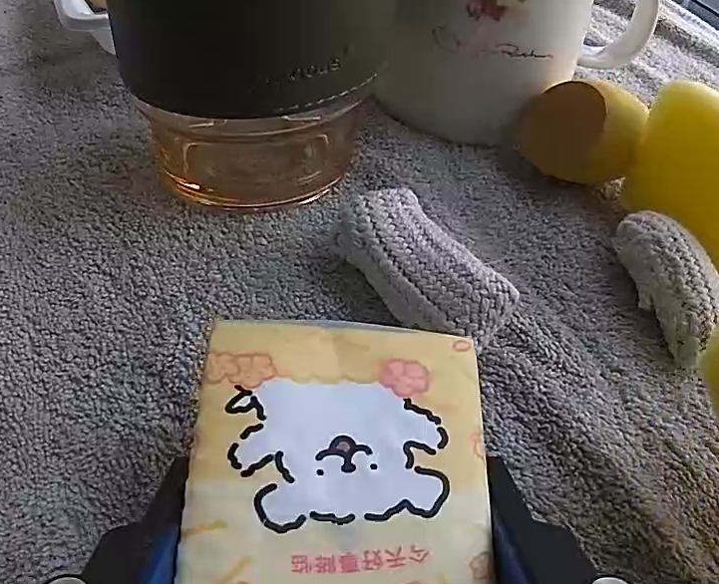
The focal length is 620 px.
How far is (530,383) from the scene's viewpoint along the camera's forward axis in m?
0.159

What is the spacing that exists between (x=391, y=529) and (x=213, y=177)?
0.419ft

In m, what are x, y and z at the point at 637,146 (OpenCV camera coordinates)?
(0.096, -0.051, 0.193)

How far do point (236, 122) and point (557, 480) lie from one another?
0.126 metres

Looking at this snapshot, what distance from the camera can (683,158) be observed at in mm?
179

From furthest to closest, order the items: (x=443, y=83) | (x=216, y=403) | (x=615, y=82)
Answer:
(x=615, y=82) > (x=443, y=83) > (x=216, y=403)

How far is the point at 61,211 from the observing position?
0.630 ft

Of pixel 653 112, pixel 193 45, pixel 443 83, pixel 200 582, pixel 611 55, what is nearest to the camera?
pixel 200 582

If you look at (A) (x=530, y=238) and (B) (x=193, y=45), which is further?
(A) (x=530, y=238)

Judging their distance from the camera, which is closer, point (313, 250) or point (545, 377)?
point (545, 377)

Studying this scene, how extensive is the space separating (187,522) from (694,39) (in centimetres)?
40.5

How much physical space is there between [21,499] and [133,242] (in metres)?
0.088

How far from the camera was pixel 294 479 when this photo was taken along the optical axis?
3.81 inches

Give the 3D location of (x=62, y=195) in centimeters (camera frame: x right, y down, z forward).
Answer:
(-10.4, -3.5, 19.8)

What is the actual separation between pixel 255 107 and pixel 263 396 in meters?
0.086

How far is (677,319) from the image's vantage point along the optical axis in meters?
0.165

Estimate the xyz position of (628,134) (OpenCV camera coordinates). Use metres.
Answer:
(0.093, -0.055, 0.193)

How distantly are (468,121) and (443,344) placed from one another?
0.132 meters

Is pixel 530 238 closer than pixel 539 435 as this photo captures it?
No

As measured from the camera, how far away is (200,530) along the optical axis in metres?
0.090

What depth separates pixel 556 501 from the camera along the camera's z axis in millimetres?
137

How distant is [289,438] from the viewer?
102 millimetres

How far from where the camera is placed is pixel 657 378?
0.164 m
